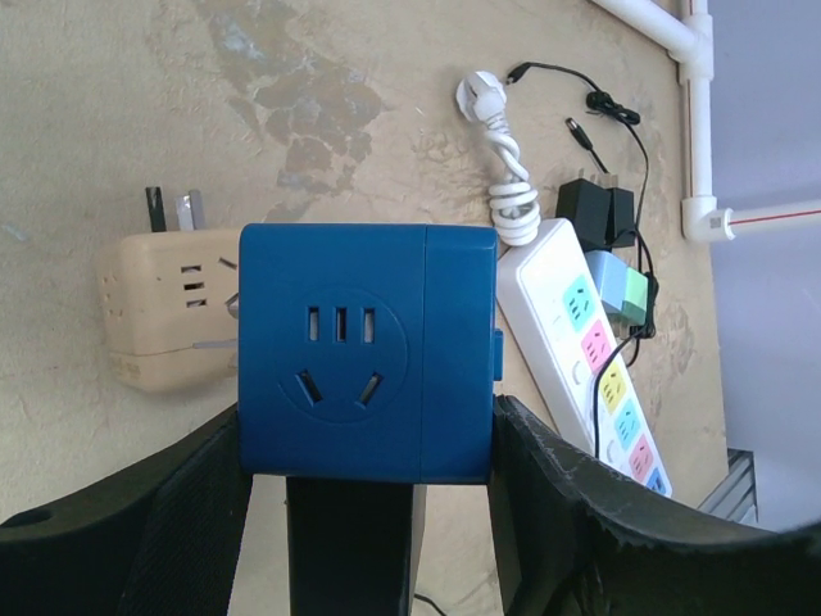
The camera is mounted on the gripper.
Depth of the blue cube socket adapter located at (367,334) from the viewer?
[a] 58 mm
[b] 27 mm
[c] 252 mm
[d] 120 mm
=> d
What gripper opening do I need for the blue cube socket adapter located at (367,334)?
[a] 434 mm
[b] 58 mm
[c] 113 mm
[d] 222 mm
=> b
